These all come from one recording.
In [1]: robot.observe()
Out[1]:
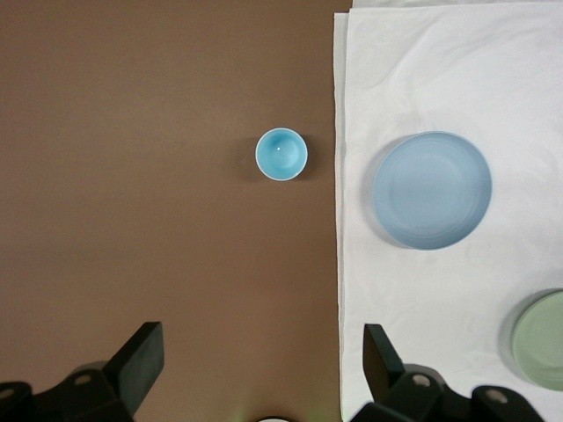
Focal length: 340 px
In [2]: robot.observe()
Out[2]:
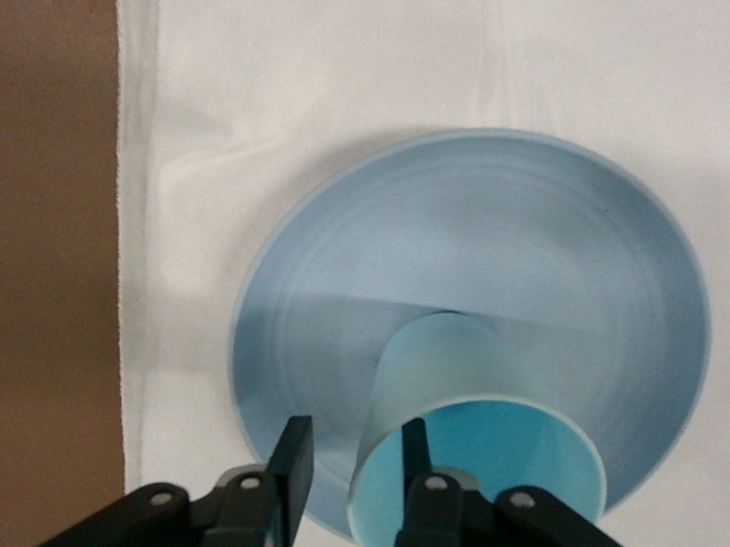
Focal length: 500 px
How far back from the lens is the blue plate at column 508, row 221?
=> 20.2 centimetres
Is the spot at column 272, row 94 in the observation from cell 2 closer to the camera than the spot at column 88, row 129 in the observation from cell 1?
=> yes
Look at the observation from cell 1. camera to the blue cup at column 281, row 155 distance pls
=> 57.6 centimetres
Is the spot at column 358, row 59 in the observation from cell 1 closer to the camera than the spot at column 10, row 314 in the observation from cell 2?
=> no
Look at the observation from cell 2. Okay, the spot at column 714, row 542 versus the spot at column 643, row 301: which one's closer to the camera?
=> the spot at column 643, row 301
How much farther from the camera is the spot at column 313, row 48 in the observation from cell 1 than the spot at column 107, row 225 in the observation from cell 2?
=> 34.4 centimetres
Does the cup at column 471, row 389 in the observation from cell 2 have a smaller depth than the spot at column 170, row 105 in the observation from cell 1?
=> yes
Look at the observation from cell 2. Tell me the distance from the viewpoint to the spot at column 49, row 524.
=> 24.9 centimetres
